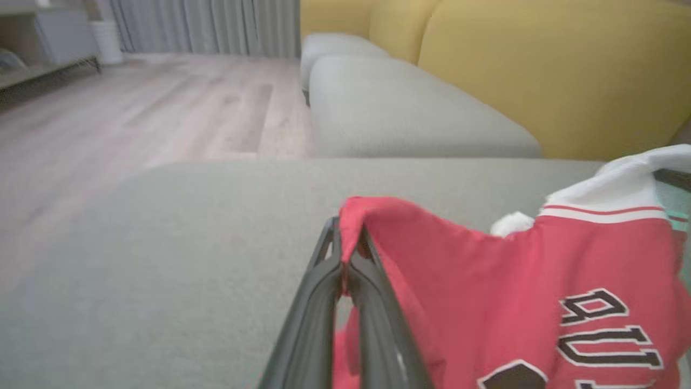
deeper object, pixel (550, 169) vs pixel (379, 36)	pixel (379, 36)
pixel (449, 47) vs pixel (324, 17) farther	pixel (324, 17)
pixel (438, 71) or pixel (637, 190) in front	pixel (637, 190)
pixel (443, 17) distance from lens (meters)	1.2
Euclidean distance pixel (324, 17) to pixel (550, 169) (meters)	2.7
